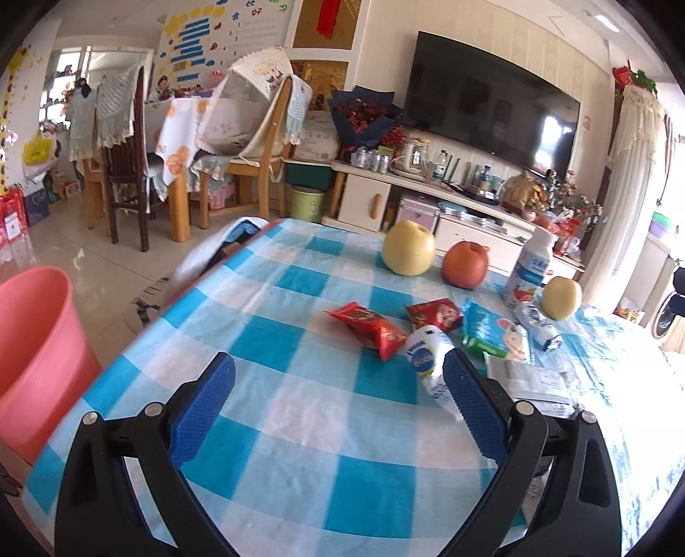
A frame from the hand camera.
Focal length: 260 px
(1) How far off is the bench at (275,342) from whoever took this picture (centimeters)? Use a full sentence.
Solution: From the viewpoint of this photo, the bench at (275,342) is 23.0 cm away.
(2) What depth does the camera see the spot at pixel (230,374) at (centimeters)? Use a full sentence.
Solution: From the lens, the spot at pixel (230,374) is about 10.2 cm away.
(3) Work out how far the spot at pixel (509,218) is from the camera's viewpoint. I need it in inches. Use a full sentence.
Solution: The range from the camera to the spot at pixel (509,218) is 49.1 in.
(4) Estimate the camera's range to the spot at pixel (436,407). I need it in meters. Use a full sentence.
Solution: The spot at pixel (436,407) is at a depth of 0.193 m.
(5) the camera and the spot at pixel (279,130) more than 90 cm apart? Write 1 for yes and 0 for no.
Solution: 1
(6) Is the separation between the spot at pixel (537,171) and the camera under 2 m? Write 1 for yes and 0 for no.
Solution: 1
